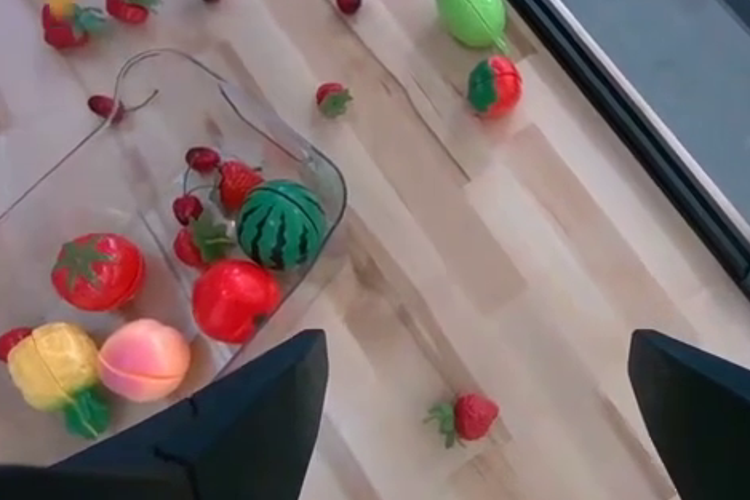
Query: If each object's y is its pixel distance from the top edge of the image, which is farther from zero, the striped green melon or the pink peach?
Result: the pink peach
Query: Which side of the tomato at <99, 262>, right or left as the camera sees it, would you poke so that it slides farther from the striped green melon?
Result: right
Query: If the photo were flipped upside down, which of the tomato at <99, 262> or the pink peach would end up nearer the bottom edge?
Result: the tomato
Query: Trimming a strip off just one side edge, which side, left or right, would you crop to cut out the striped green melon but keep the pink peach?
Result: right
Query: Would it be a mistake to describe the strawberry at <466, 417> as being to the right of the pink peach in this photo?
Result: no
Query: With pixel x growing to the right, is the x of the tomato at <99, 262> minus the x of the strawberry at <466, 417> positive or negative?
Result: negative
